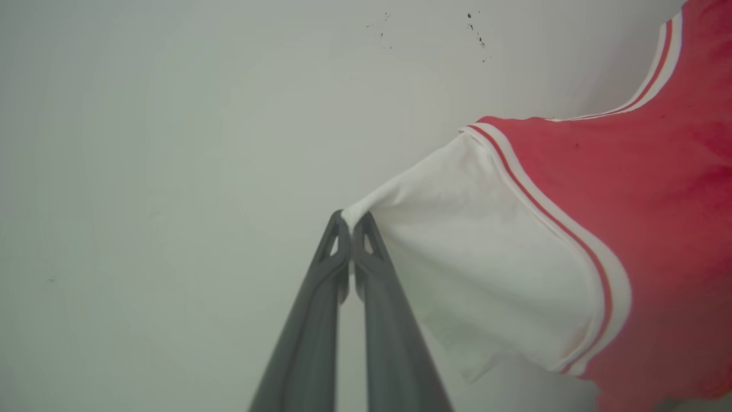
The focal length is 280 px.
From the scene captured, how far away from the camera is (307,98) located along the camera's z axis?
28.0 centimetres

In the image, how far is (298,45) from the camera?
0.868 feet

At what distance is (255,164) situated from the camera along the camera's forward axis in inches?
10.91

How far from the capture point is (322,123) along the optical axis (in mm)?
283

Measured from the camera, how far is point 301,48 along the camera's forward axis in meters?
0.27

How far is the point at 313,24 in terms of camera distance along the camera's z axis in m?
0.26

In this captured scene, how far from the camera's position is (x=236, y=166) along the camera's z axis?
0.902 ft
